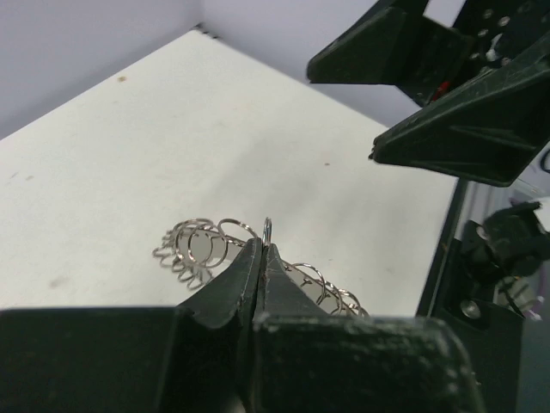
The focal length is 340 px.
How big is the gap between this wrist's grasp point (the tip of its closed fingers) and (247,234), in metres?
0.384

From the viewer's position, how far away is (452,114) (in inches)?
6.14

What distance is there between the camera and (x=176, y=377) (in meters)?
0.038

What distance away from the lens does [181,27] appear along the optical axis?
0.800 meters

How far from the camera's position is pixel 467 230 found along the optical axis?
2.019 feet

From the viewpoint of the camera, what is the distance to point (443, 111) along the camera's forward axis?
0.516 feet

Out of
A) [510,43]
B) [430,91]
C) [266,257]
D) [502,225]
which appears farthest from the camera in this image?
[502,225]

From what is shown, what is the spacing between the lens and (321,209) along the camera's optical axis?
1.914 ft

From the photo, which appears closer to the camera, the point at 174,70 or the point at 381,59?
the point at 381,59

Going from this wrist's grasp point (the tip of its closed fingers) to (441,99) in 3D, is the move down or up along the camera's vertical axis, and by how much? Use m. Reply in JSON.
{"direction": "up", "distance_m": 0.071}

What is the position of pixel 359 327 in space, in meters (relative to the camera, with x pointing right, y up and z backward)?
(0.008, -0.011, -0.033)

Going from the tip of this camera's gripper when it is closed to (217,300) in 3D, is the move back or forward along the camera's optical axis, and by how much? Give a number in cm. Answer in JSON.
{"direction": "back", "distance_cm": 6.7}

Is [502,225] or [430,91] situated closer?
[430,91]

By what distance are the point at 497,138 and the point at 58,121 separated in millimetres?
656

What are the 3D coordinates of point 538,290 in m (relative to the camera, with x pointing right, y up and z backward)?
(0.453, -0.136, -0.570)

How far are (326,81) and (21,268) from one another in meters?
0.452

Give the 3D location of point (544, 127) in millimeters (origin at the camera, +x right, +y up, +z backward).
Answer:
(128, 39, -158)

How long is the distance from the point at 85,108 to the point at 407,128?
2.058ft

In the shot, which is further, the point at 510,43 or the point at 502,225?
the point at 502,225

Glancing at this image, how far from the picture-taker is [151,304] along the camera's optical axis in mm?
445

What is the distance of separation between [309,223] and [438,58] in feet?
1.212

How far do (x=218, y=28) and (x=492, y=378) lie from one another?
916mm

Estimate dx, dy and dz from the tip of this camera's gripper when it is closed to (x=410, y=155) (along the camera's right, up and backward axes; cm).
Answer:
(7.4, 4.5, -2.1)

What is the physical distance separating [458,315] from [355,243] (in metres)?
0.189

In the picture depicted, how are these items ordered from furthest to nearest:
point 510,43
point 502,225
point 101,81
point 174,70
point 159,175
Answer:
point 174,70 > point 101,81 > point 159,175 > point 502,225 > point 510,43

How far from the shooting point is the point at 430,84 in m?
0.227

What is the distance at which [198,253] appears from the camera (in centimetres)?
49.8
